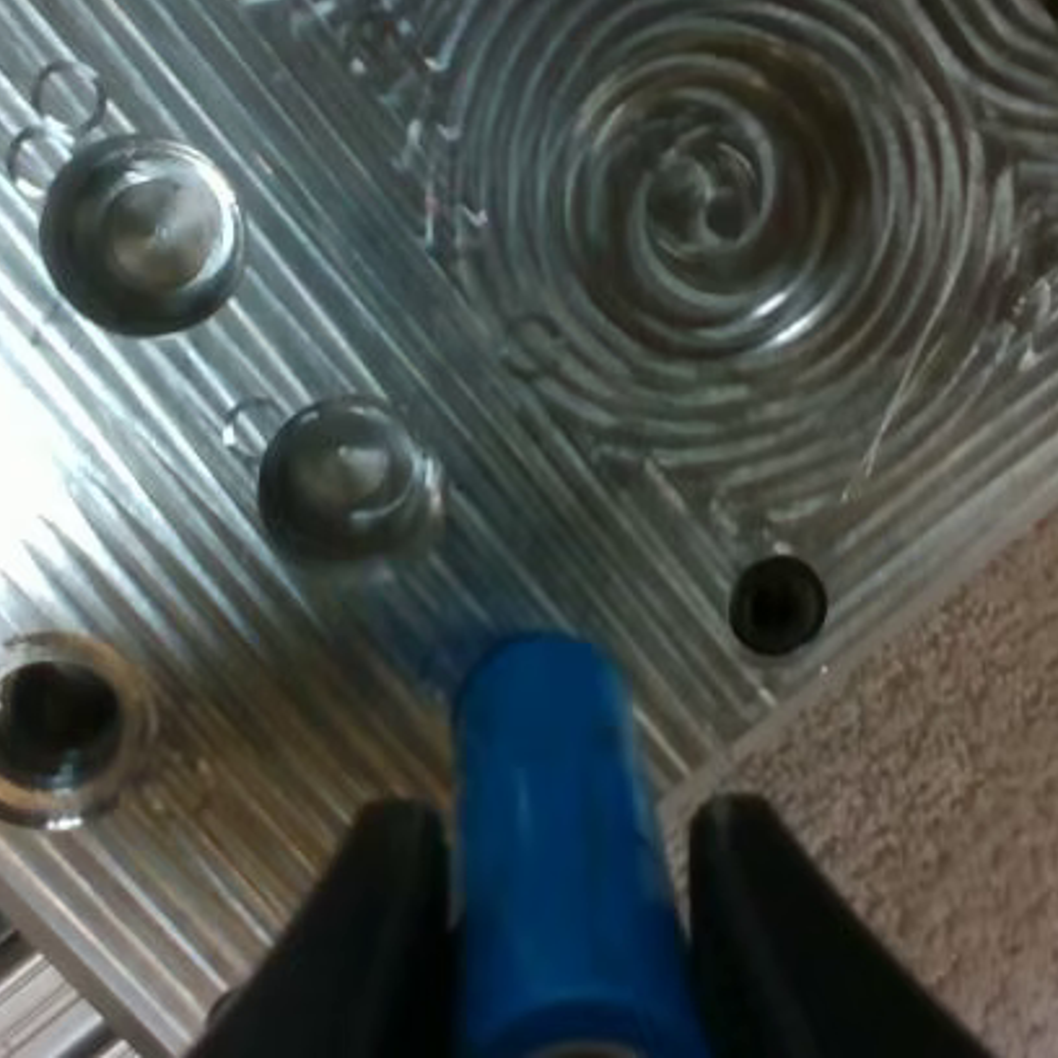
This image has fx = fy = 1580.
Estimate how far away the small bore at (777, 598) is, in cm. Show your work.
Actual size: about 1.0 cm
Opposite edges: (777, 556), (777, 654)
Size in pixels = 654 - 556 = 98 px
Distance from the camera = focal length * actual size / size in pixels = 1580 * 1.0 / 98 = 16.1 cm
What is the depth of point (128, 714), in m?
0.153
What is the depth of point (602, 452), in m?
0.157
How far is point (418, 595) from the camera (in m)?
0.156
